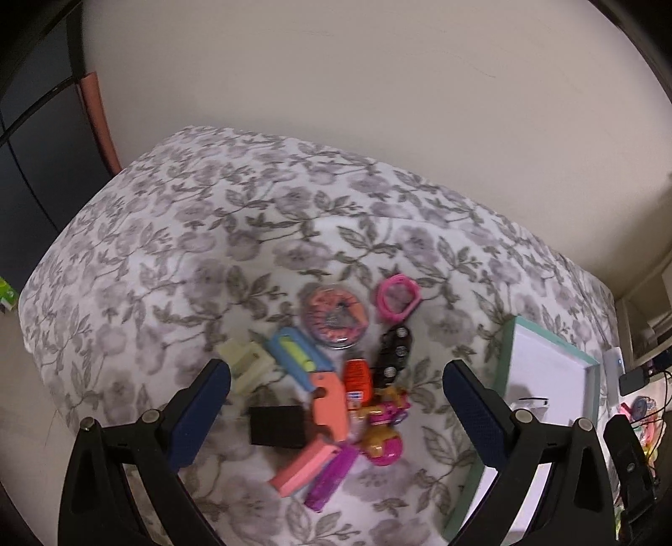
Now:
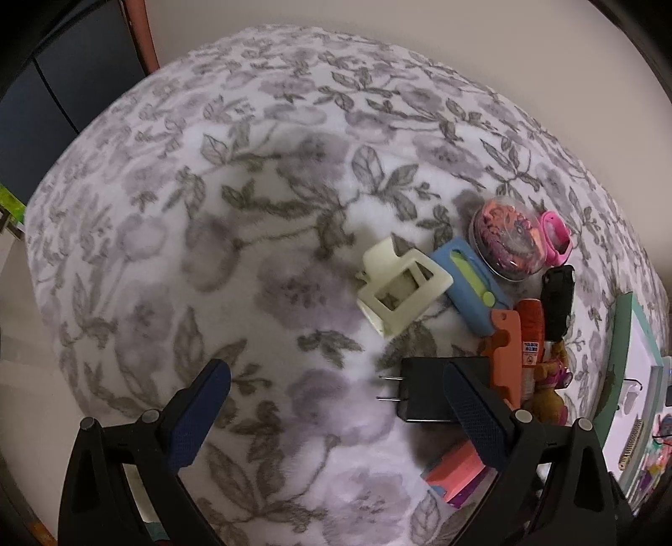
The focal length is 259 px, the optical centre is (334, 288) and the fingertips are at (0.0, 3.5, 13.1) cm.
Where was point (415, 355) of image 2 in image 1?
[265, 406]
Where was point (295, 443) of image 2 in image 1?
[202, 459]
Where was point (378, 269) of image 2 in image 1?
[228, 356]
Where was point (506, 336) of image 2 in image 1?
[325, 390]
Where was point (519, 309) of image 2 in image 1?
[344, 369]
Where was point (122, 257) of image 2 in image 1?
[102, 353]
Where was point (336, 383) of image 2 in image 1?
[220, 423]
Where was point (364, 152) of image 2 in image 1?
[234, 272]
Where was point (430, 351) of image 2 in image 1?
[274, 403]
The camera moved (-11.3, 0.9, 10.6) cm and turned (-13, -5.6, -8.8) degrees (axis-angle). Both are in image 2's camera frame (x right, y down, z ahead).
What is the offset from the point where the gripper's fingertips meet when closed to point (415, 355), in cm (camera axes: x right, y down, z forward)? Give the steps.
In image 1: (265, 406)
Lens distortion: too large to triangulate
Estimated depth: about 15.8 cm
Right of the camera: about 5.3 cm
Down from the camera: about 4.3 cm
From the fingertips = (right, down, depth) - fingertips = (5.3, 4.3, 15.8) - (0.0, 3.5, 13.1) = (5.3, 0.8, 2.7) cm
Is that point where the fingertips would close? no
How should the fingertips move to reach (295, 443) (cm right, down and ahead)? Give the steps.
In image 1: (202, 459)
Lens distortion: too large to triangulate
Estimated depth: about 13.8 cm
Right of the camera: about -2.4 cm
Down from the camera: about 9.5 cm
From the fingertips = (right, down, depth) - fingertips = (-2.4, 9.5, 13.8) - (0.0, 3.5, 13.1) = (-2.4, 6.0, 0.7) cm
Is that point where the fingertips would close? no
